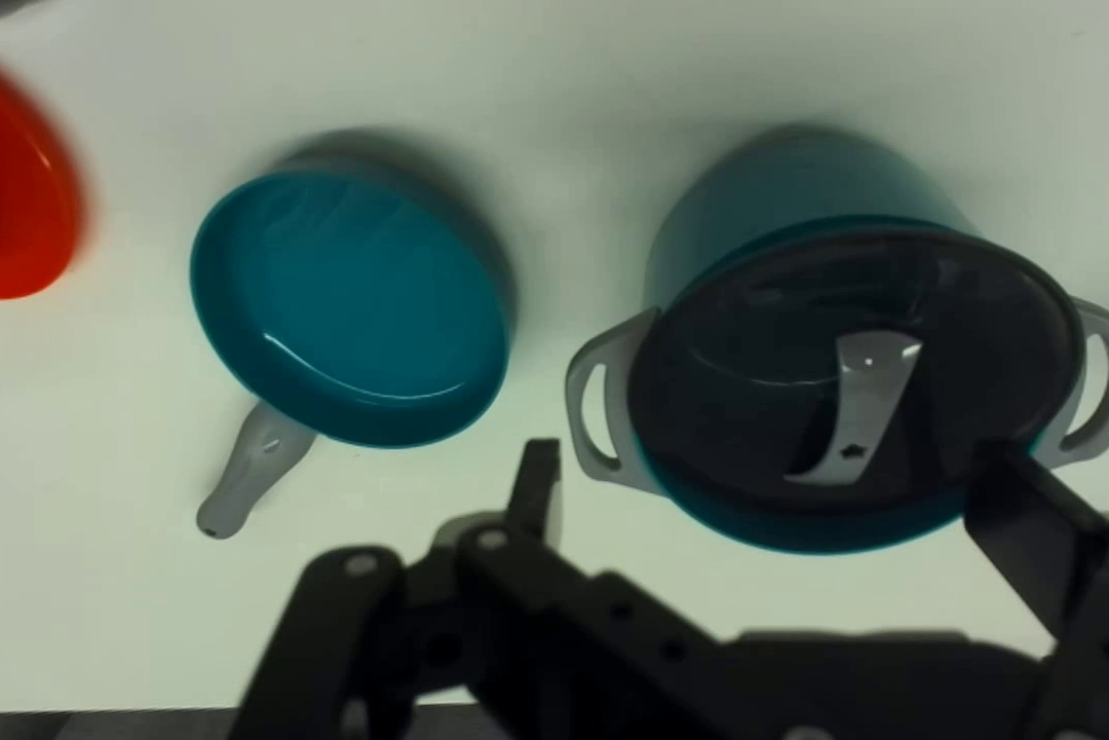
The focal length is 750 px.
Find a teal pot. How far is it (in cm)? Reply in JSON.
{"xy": [804, 185], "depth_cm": 19.8}
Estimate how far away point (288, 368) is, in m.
0.30
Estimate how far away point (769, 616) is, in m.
0.38
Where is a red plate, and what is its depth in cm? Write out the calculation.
Location: (18, 194)
Edges: (20, 88), (20, 297)
Size in the image = 297 - 88 = 209 px
True size ≈ 8.0 cm
Distance from the camera = focal length * true size / size in the image = 750 * 8.0 / 209 = 28.7 cm
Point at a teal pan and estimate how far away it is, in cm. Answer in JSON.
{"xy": [365, 289], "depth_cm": 29.0}
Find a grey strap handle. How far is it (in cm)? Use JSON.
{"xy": [869, 400], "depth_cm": 17.6}
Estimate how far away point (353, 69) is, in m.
0.24
